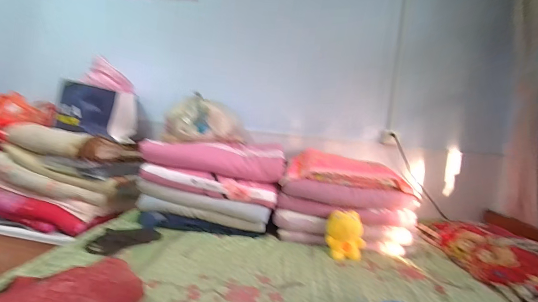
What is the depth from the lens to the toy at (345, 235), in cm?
121.8
